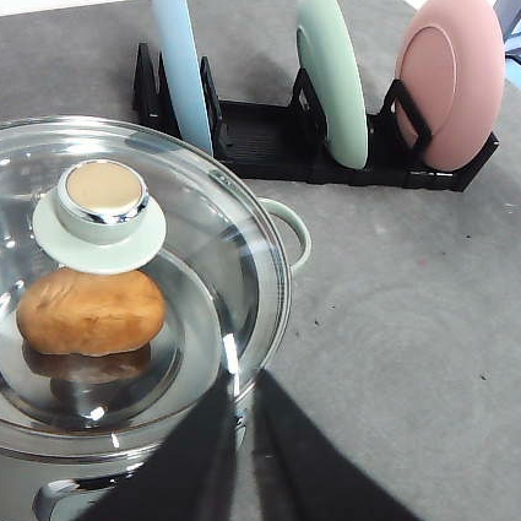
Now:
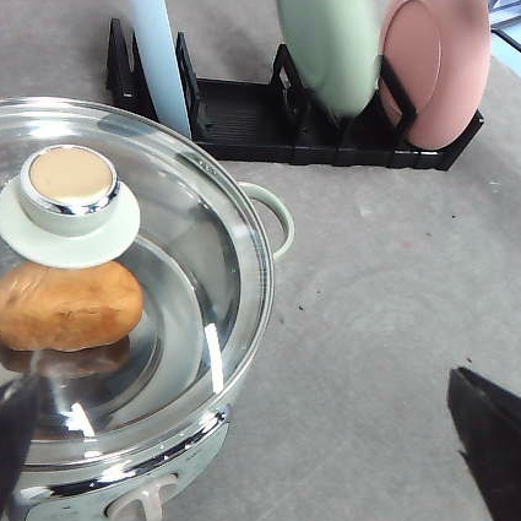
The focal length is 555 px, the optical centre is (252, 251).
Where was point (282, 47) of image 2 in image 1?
[302, 71]
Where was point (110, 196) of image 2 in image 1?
[139, 208]
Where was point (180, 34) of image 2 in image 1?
[204, 58]
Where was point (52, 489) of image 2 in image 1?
[77, 483]
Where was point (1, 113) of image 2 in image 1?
[39, 130]
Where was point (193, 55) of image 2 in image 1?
[215, 78]
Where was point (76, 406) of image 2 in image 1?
[98, 410]
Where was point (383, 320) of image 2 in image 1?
[397, 336]
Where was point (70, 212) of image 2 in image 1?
[102, 221]
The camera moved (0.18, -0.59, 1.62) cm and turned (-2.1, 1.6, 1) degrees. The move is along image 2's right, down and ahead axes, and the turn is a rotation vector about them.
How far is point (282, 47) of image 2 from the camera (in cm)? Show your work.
In image 1: (302, 71)
Lens distortion: small
Without the rotation = (302, 71) rotated by (2.1, -1.6, -1) degrees = (284, 48)
Disparity in x = 284 − 282 = 2 px, too small to triangulate
Depth by eye ≈ 61.5 cm
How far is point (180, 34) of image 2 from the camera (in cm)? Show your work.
In image 1: (204, 58)
Lens distortion: small
Without the rotation = (204, 58) rotated by (2.1, -1.6, -1) degrees = (184, 35)
Disparity in x = 184 − 180 = 4 px, too small to triangulate
Depth by eye ≈ 57.0 cm
